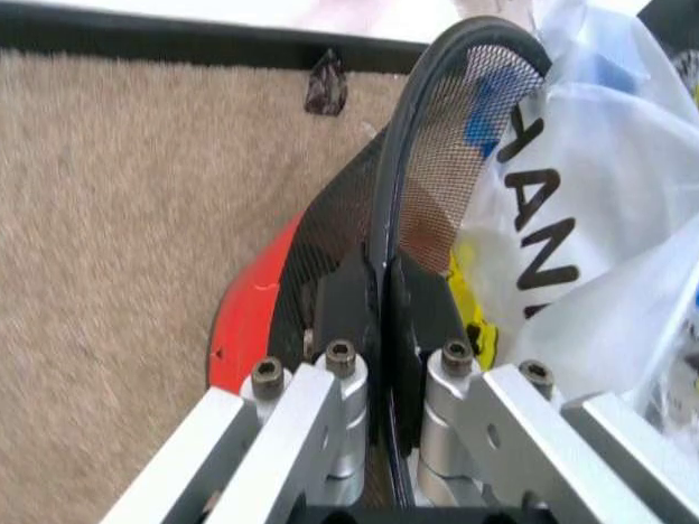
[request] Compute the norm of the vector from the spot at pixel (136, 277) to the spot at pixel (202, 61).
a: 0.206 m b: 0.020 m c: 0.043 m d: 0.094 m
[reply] a: 0.206 m
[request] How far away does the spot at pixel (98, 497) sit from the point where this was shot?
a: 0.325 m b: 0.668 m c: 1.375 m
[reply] a: 0.325 m
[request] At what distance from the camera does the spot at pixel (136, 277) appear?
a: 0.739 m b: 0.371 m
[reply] b: 0.371 m
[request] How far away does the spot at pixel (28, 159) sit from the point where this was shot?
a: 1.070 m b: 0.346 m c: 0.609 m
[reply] b: 0.346 m
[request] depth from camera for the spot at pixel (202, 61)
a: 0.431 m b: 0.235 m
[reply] a: 0.431 m
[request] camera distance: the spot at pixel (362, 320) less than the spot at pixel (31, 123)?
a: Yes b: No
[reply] a: Yes
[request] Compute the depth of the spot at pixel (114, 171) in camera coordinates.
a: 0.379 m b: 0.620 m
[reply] a: 0.379 m
